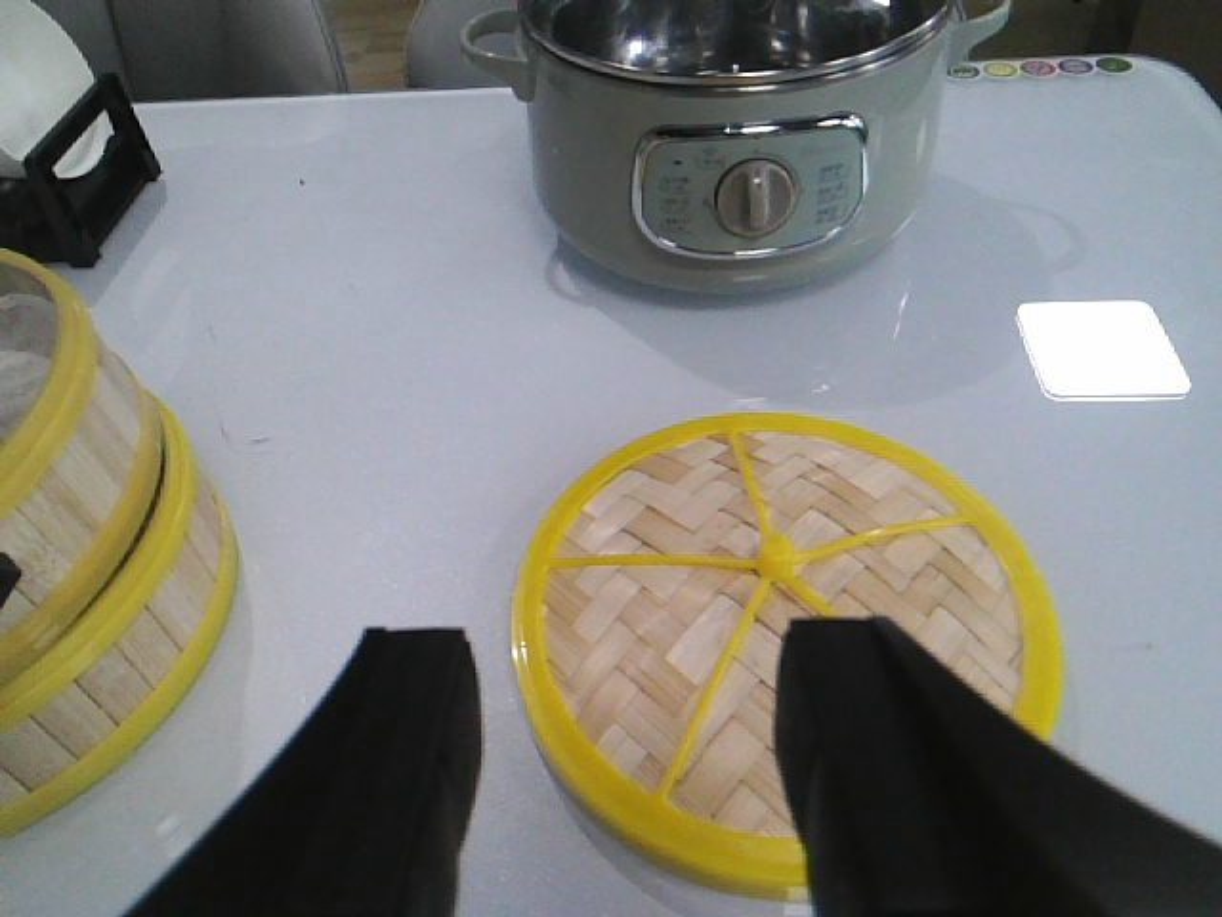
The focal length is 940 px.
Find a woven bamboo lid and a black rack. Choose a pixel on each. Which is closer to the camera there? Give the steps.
Woven bamboo lid: at (728, 526), depth ~ 39.5 cm
Black rack: at (58, 218), depth ~ 59.9 cm
Comparison: 39.5 < 59.9
Answer: woven bamboo lid
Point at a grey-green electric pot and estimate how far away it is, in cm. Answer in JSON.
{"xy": [728, 144], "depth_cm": 45.7}
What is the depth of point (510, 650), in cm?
40.3
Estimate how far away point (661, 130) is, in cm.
46.4
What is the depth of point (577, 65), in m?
0.471
